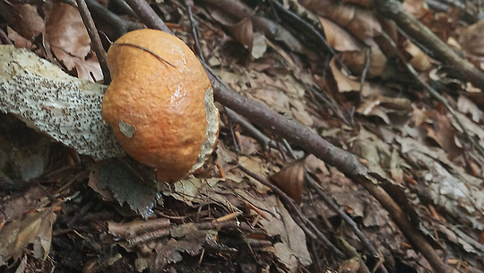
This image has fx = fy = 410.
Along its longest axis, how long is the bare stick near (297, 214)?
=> 9.4 centimeters
